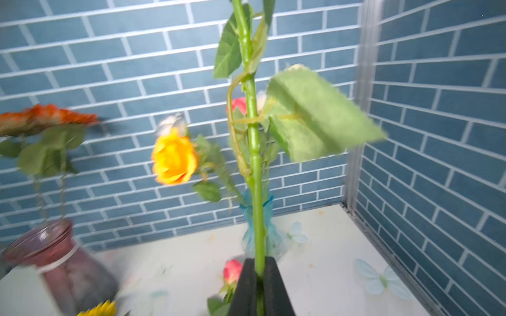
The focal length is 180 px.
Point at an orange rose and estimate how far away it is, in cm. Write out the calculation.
Location: (174, 158)
Opposite edges: (166, 135), (180, 183)
Size in the image = sqrt((180 - 166)^2 + (183 - 135)^2) = 50 px
Physical size ≈ 6.9 cm
Depth = focal length * physical size / size in the image = 180 * 6.9 / 50 = 24.8 cm
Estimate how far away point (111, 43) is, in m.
0.410
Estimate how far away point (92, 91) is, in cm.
44.2
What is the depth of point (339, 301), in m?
0.395
